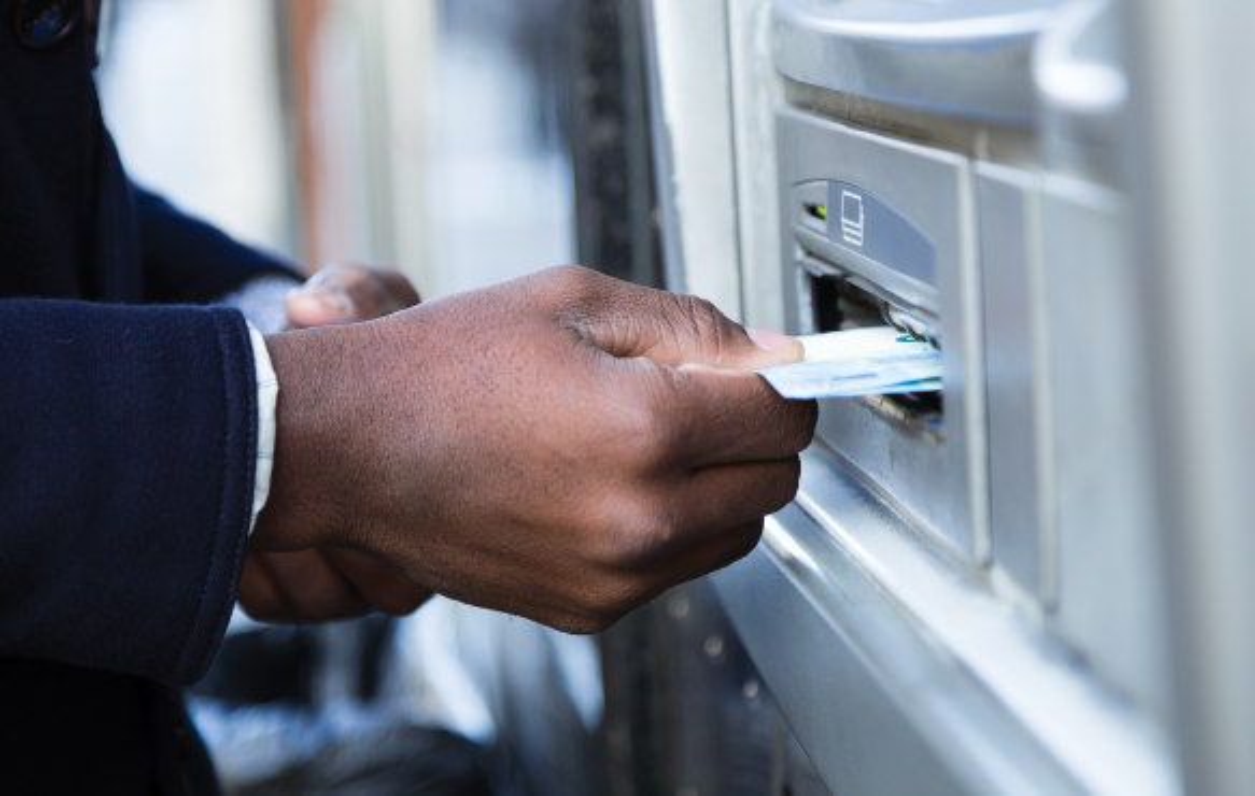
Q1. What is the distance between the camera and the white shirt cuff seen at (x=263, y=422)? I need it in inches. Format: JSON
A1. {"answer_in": 18.1}

